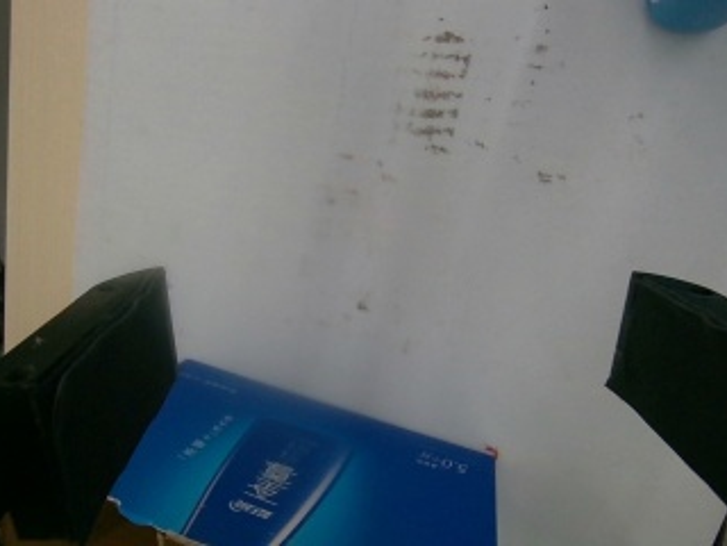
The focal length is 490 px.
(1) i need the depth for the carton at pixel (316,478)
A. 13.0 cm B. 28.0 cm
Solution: B. 28.0 cm
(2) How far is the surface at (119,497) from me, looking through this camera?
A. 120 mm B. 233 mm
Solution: B. 233 mm
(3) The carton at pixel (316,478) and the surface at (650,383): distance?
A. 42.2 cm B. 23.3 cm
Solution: B. 23.3 cm
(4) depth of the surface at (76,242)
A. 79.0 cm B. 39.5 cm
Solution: B. 39.5 cm
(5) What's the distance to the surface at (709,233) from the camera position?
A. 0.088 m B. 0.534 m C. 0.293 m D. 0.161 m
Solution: C. 0.293 m
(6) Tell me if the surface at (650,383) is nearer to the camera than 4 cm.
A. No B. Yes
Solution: A. No
